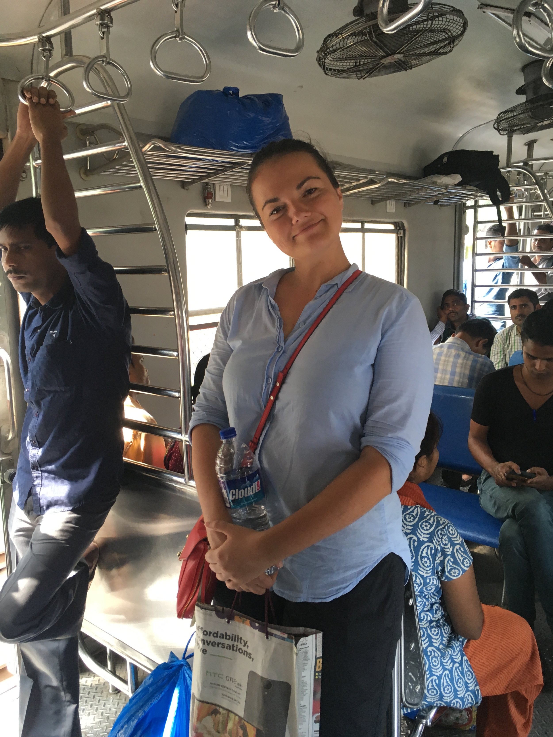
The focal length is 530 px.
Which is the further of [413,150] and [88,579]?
[413,150]

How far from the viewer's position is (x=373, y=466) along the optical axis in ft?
3.32

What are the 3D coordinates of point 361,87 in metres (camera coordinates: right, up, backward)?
(0.65, 2.16, -4.05)

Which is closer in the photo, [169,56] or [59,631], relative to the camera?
[59,631]

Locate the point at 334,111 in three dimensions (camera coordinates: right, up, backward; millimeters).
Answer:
(457, 2028, -4148)

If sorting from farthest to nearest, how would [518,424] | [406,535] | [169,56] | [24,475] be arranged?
[169,56], [518,424], [24,475], [406,535]

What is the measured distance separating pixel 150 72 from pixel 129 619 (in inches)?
108

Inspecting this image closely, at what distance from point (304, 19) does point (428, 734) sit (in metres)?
3.63

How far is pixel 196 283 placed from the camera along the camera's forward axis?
370 centimetres

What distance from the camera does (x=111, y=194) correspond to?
2840mm

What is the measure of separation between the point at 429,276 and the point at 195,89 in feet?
12.1

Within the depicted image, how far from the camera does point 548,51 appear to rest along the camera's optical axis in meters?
1.07

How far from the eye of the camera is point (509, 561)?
2.25 metres

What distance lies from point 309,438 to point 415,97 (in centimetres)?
439

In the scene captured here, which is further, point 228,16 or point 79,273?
point 228,16

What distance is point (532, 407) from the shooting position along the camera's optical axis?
2.42 m

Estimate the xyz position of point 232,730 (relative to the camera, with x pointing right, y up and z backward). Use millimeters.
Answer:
(-90, -737, -1071)

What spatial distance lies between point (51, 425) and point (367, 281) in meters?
1.20

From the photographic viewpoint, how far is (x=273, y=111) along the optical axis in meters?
2.89

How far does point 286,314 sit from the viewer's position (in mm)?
1233

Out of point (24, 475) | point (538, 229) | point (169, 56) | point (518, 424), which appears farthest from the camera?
point (538, 229)

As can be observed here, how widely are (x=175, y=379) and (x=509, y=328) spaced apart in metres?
2.65

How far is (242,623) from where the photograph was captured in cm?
108
